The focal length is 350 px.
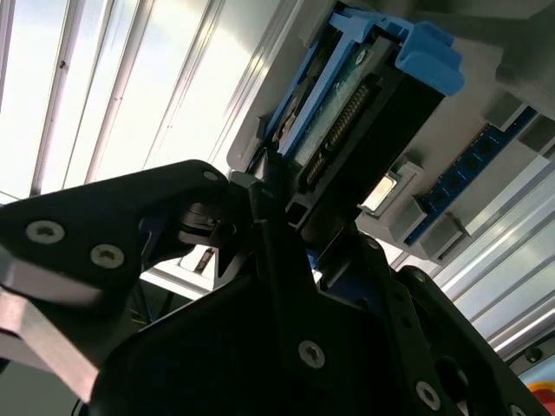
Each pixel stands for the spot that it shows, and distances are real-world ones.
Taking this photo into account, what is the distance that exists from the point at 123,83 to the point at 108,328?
22.9cm

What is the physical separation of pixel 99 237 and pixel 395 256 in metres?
0.30

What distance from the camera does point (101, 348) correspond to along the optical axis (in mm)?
61

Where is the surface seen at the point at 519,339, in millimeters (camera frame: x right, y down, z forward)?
(272, 148, 379)

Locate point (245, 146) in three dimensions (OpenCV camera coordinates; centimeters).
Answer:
(-2.2, -4.4, 25.7)

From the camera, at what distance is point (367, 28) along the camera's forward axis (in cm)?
11.5

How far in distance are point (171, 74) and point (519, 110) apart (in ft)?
0.77

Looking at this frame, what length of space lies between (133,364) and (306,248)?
0.07m

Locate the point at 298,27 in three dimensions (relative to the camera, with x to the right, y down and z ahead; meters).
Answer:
(0.015, -0.117, 0.222)

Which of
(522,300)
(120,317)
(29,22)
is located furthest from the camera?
(522,300)

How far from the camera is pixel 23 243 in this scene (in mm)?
62

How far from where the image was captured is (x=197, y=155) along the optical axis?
0.28 meters

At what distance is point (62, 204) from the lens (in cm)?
7.4

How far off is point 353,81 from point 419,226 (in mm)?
188

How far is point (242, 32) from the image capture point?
8.97 inches

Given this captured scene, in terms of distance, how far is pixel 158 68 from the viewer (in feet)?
0.79

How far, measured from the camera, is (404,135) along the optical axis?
0.321ft

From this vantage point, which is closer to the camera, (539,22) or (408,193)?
(539,22)

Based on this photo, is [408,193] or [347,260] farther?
[408,193]

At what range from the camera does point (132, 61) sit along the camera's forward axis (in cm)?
24.0

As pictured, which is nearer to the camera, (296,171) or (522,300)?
(296,171)

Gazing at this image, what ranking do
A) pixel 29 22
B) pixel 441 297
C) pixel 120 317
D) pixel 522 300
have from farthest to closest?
1. pixel 522 300
2. pixel 29 22
3. pixel 441 297
4. pixel 120 317

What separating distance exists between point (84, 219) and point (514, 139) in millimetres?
287
